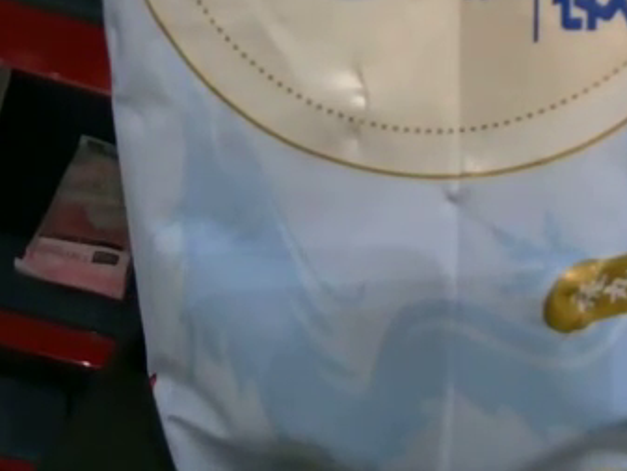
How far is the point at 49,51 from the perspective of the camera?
0.384m

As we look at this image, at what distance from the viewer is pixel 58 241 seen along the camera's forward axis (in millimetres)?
723

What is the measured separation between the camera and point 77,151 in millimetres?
806

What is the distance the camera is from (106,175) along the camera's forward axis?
0.782 metres

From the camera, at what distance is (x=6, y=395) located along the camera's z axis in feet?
3.310

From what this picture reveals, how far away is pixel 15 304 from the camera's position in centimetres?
70.2

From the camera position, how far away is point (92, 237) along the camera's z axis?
73.3 cm

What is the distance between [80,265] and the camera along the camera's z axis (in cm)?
71.3

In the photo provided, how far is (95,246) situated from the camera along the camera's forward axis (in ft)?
2.381
